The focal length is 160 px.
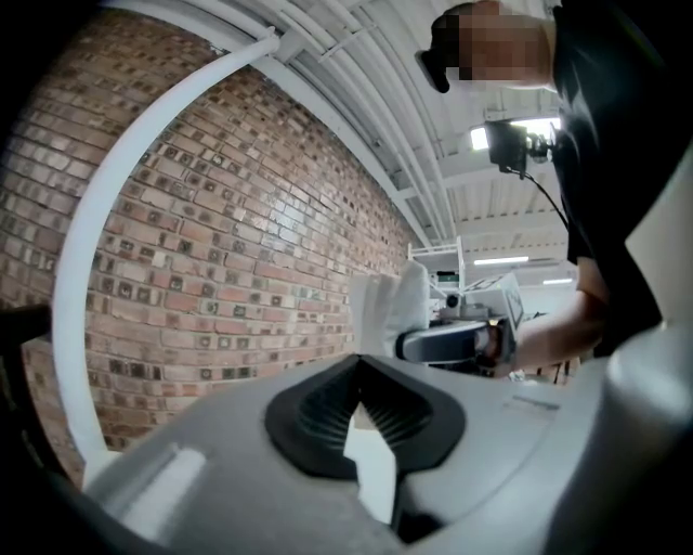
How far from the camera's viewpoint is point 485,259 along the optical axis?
2972 mm

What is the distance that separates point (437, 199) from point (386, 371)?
98.82 inches

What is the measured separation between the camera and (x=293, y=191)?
2.472ft

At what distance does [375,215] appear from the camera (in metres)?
1.369

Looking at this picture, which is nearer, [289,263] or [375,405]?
[375,405]

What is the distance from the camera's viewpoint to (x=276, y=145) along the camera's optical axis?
25.98 inches

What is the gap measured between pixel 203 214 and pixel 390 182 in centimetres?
165.4

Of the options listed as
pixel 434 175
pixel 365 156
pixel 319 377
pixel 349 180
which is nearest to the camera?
pixel 319 377

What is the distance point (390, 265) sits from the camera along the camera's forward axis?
5.057 feet

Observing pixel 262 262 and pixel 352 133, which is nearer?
pixel 262 262

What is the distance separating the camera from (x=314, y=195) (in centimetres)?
85.8

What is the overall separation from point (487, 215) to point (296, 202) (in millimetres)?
3032

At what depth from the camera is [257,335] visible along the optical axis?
0.594m

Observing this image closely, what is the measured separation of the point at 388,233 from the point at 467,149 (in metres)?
1.325

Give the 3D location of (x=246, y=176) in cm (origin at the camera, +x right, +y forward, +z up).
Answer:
(-43.7, 56.5, 42.8)

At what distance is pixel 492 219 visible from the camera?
2.190 metres

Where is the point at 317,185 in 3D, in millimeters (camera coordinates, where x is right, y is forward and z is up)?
(-183, 879, 532)

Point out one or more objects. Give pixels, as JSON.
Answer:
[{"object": "cloth", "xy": [390, 309]}]
